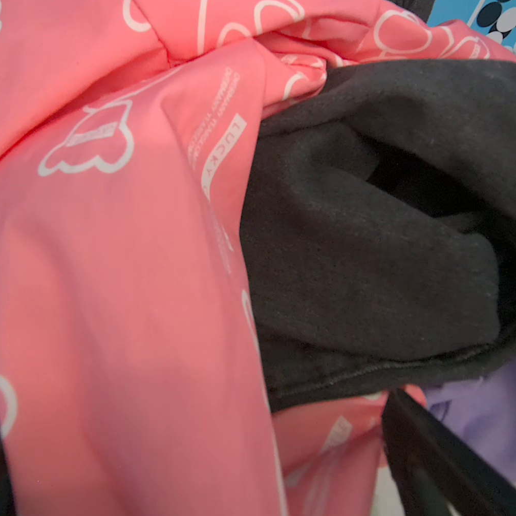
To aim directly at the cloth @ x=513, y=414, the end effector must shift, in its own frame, down.
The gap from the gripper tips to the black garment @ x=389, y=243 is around 3.0 inches.
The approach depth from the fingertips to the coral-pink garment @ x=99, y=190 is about 0.6 inches.
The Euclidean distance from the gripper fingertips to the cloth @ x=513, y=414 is 5.7 inches.
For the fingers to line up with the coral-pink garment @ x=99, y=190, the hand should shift 1.0 inches to the left.
